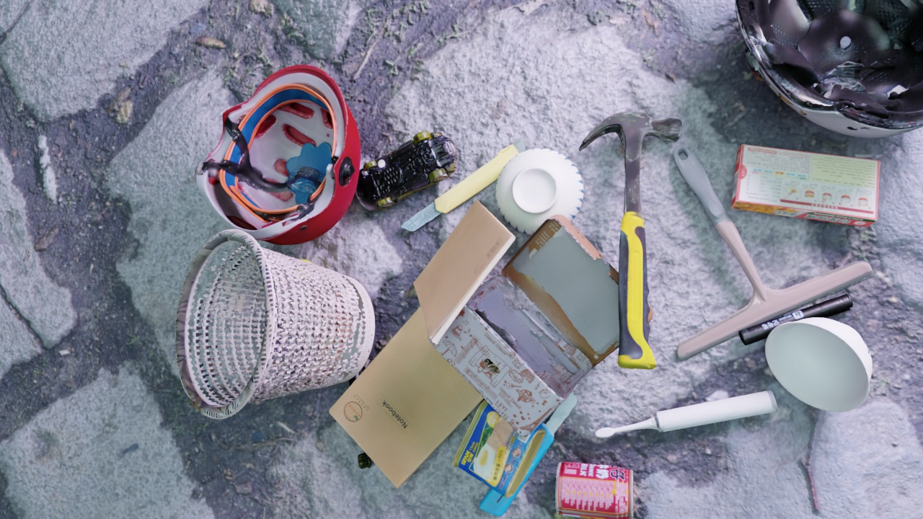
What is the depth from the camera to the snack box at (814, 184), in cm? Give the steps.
Edges: (734, 177), (878, 193)
Physical span across the line of sight ~ 17.2 cm
Span in pixels = sqrt((878 - 734)**2 + (193 - 177)**2) = 145 px
Focal length ~ 660 px
Depth = focal length * physical span / span in pixels = 660 * 17.2 / 145 = 78.3 cm
